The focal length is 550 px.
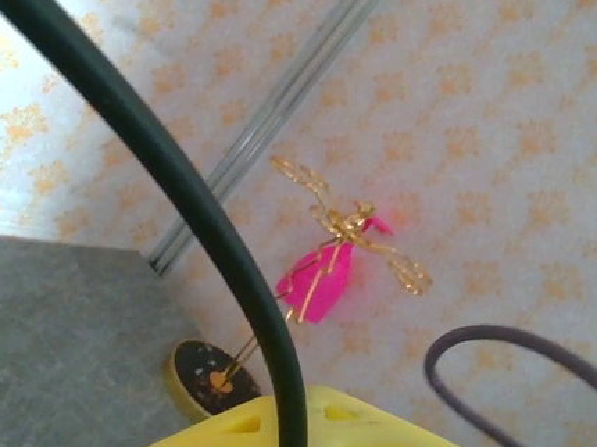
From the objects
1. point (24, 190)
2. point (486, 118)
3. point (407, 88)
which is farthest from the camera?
point (407, 88)

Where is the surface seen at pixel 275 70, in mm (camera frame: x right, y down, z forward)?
(-35, -237, 842)

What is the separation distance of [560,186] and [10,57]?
25.77 inches

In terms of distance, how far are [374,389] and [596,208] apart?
1.222ft

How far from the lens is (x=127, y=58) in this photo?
65.5cm

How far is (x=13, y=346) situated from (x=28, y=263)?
0.516 ft

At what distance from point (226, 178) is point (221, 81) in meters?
0.176

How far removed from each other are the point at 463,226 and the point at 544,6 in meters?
0.312

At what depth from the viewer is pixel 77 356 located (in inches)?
24.33

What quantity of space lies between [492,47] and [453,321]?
37.6cm

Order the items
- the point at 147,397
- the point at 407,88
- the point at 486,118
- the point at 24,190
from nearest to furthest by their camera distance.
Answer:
1. the point at 147,397
2. the point at 24,190
3. the point at 486,118
4. the point at 407,88

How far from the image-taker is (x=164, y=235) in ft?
3.080

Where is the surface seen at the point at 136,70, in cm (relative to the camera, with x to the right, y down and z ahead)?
(-20.2, -19.1, 67.5)

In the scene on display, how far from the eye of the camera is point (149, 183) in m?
0.830

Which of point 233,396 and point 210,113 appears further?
point 210,113

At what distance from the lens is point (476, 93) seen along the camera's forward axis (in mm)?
748

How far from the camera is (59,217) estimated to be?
754mm

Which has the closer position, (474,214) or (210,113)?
(474,214)

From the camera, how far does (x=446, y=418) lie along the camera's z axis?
716 millimetres

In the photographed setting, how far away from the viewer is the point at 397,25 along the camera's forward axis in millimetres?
813

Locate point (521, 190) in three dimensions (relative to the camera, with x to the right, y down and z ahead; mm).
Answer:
(289, -42, 707)

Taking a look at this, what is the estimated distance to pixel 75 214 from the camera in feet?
2.528

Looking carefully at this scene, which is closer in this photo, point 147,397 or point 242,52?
point 147,397
